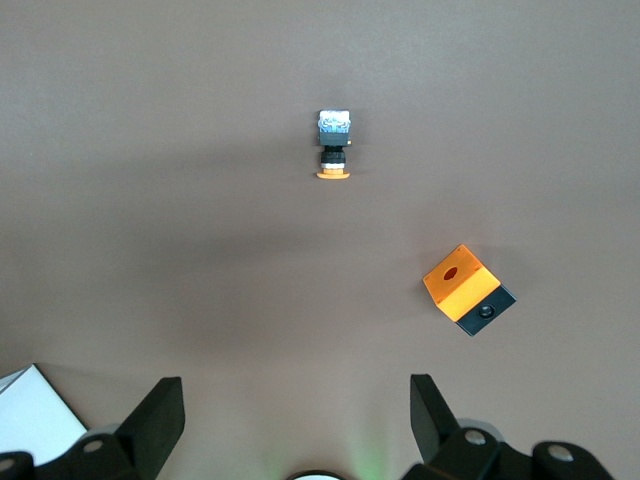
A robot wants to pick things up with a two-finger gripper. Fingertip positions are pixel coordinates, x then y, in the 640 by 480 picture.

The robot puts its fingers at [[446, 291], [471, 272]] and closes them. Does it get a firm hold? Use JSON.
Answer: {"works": false, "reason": "too_narrow"}

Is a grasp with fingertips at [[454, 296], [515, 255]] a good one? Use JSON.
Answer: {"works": false, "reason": "finger_hits_object"}

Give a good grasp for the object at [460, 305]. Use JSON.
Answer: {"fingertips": [[444, 316], [496, 266]]}

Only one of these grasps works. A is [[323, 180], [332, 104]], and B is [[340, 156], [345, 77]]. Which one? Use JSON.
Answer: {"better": "A", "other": "finger_hits_object"}

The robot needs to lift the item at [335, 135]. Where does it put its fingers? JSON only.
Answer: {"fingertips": [[310, 142], [359, 145]]}

